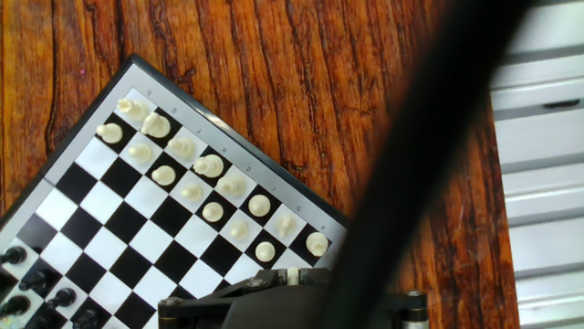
**I'd like the distance from the camera to the surface at (269,147). No need to be exact.**
31 cm

**Estimate the distance that separates the surface at (244,60) and the surface at (184,188). No need to be exact.**
11 cm

**Looking at this photo, what's the depth of the surface at (244,60)? No need to be exact.**
31 cm

**what's the real distance the surface at (269,147) to the surface at (340,248)
No need to be exact.**
9 cm

